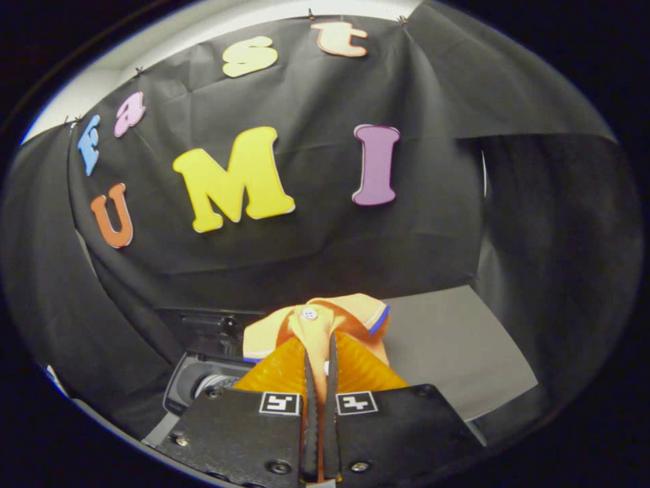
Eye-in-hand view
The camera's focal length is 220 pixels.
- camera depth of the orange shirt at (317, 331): 129 mm
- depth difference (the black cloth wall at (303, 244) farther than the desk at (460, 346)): 482 mm
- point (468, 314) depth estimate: 282 mm
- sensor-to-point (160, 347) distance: 885 mm
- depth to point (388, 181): 619 mm
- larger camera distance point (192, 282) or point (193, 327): point (192, 282)
